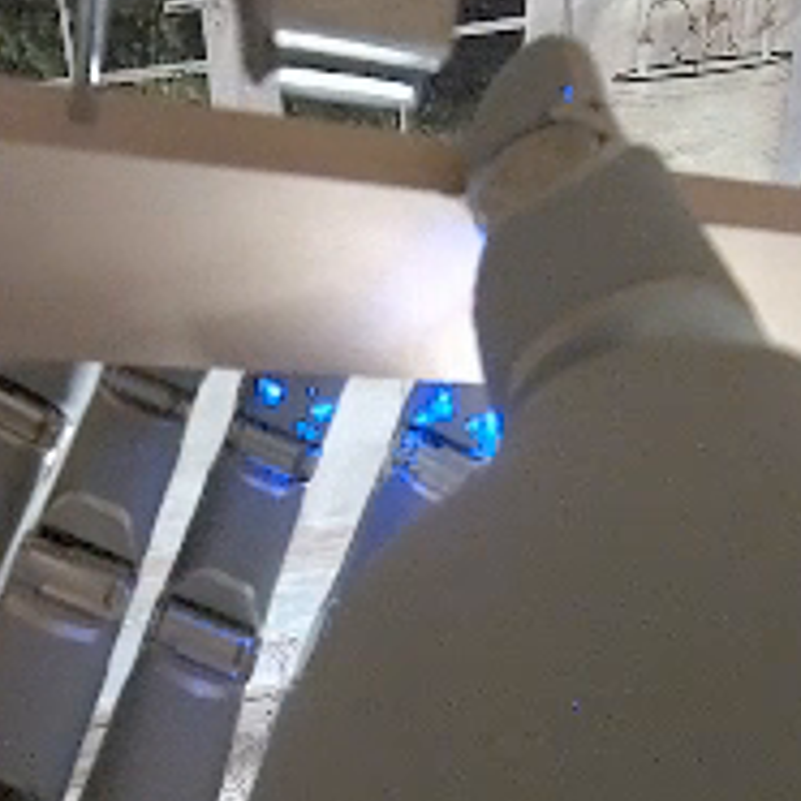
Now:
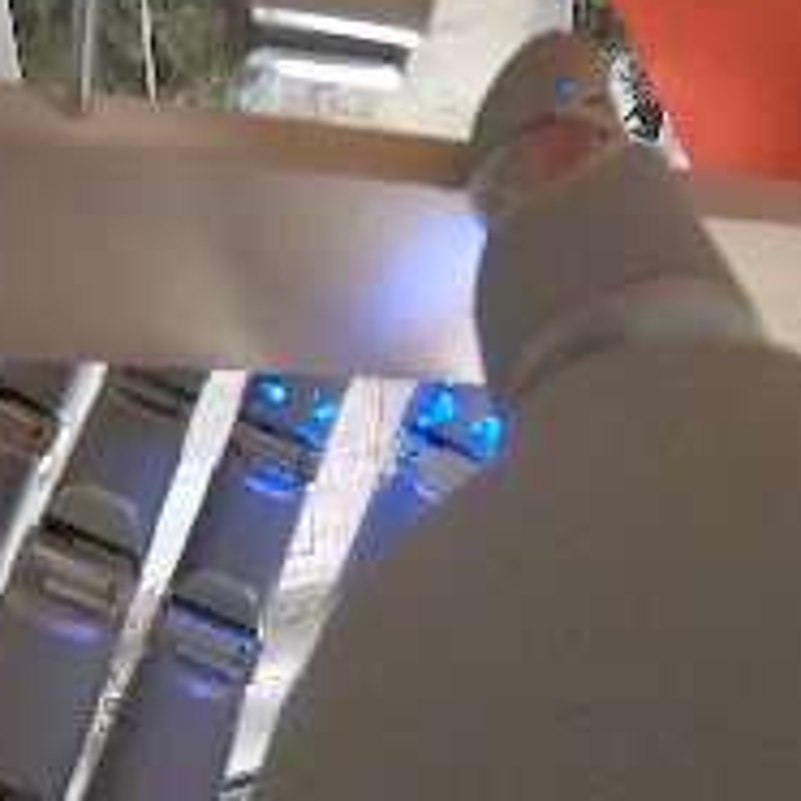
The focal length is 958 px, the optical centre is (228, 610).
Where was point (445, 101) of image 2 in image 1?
hidden
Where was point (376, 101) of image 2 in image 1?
hidden
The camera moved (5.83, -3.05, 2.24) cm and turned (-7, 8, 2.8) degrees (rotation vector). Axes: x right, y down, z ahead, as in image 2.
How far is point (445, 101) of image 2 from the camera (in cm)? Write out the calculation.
In image 1: hidden, so can't triangulate
Estimated depth ≈ 59.9 cm
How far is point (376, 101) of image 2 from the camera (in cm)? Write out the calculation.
In image 1: hidden, so can't triangulate
Estimated depth ≈ 58.8 cm
